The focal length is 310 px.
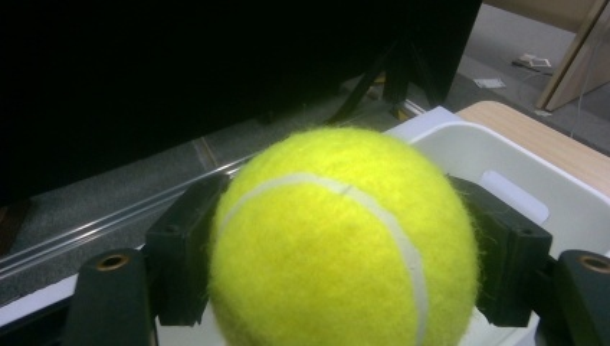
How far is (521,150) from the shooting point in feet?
0.558

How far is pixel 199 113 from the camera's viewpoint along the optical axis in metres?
0.979

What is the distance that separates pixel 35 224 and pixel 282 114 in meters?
1.008

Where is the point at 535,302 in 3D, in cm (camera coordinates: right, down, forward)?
(5.0, 2.8, 6.7)

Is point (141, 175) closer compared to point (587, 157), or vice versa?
point (587, 157)

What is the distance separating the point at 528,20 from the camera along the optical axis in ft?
6.931

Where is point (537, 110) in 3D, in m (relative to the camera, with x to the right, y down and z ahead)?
(1.081, -0.290, 1.441)

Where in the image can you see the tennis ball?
[334, 241]

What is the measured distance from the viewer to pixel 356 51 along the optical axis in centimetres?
117.6

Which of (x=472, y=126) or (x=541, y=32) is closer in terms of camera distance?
(x=472, y=126)

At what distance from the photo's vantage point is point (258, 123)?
140.7 centimetres

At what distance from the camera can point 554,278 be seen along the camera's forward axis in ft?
0.205

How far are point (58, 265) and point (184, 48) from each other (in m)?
0.774

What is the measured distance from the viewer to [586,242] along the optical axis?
0.489 ft

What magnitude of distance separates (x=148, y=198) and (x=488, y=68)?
1819mm

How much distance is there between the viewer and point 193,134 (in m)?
1.021

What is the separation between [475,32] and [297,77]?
159.6 cm

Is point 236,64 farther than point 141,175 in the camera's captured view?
No
